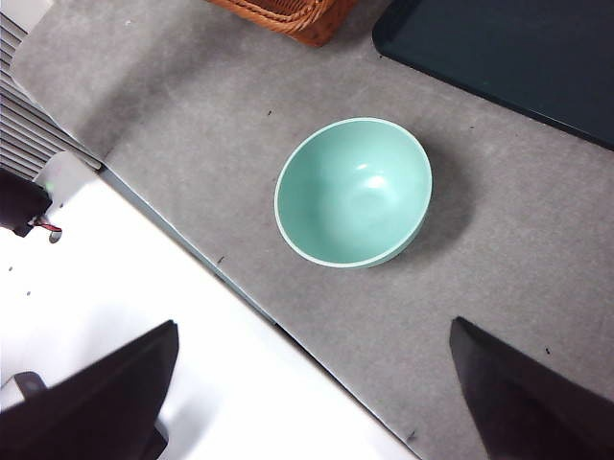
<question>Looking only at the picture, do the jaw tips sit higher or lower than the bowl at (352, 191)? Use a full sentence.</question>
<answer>The jaw tips are lower in the picture.</answer>
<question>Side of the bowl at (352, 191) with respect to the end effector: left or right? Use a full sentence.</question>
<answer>With the gripper as reference, the bowl at (352, 191) sits to the right.</answer>
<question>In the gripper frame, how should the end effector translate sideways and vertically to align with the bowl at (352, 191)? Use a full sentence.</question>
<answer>It's 3.2 centimeters to the right and 3.2 centimeters down in the gripper's frame.</answer>
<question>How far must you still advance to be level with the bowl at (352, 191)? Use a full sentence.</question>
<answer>In the gripper's forward direction, the gap from the tips to the bowl at (352, 191) measures 25.2 centimeters.</answer>
